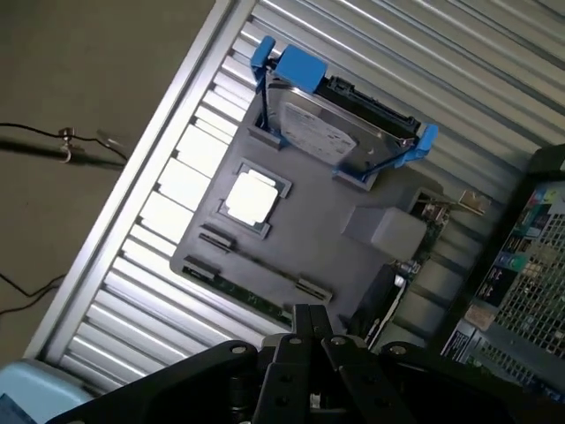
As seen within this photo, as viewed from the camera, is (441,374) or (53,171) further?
(53,171)

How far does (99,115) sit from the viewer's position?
45.94 inches

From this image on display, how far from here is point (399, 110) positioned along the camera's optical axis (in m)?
0.363

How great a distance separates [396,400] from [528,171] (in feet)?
1.192

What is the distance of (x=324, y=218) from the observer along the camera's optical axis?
0.355m

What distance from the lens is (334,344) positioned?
11.1 cm

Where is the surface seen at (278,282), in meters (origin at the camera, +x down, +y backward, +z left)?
(0.068, -0.356, 0.003)

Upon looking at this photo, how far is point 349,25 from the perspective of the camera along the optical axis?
35.9 cm

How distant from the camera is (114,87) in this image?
3.809ft

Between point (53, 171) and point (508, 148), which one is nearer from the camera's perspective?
point (508, 148)

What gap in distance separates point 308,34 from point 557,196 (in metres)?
0.285

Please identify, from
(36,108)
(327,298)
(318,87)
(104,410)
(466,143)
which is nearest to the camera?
(104,410)

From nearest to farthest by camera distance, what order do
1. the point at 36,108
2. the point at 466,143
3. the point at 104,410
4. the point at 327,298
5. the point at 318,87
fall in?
the point at 104,410, the point at 318,87, the point at 327,298, the point at 466,143, the point at 36,108

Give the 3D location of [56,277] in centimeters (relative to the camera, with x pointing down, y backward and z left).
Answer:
(21.7, -120.7, 79.3)

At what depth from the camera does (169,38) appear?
3.789 ft

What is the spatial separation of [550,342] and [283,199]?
24.4cm

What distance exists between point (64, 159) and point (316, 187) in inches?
16.27

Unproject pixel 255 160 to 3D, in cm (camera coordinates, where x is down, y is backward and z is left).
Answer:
(-5.6, -35.3, 2.7)

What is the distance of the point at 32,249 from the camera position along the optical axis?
120.5cm

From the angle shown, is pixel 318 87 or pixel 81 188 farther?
pixel 81 188

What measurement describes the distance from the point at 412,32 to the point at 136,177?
32.7 cm

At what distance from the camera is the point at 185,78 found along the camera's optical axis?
356mm

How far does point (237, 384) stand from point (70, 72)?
1.385m
